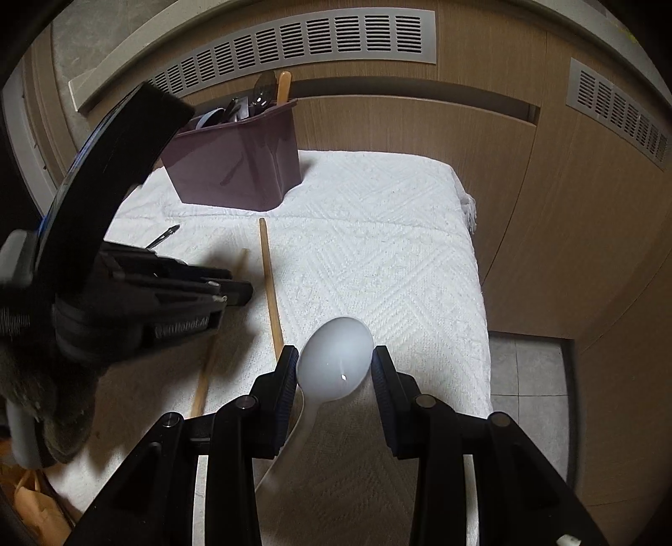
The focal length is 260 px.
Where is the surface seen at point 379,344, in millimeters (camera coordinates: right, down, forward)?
(28, 38, 158)

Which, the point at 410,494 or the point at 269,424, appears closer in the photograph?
the point at 269,424

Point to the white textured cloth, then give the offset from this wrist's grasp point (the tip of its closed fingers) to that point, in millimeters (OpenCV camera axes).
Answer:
(378, 235), offset (37, -79, 91)

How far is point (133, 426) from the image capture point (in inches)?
4.84

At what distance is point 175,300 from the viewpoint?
10.9 centimetres

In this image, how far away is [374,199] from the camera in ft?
0.85

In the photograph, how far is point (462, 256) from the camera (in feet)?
0.65

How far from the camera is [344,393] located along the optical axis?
4.56 inches

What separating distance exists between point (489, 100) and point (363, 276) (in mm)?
299

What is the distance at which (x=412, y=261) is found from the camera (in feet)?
0.65

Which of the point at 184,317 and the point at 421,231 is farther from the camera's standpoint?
the point at 421,231

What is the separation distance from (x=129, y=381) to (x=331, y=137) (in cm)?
38.2

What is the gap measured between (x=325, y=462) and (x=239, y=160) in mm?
255

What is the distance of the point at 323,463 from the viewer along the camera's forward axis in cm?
11.4

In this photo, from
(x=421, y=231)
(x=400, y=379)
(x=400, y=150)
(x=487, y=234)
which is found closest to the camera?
(x=400, y=379)

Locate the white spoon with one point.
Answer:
(336, 357)

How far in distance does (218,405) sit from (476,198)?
0.41 metres

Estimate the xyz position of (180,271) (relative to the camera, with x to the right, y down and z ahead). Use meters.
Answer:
(-0.105, -0.009, 0.155)

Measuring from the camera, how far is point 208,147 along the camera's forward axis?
0.22 metres
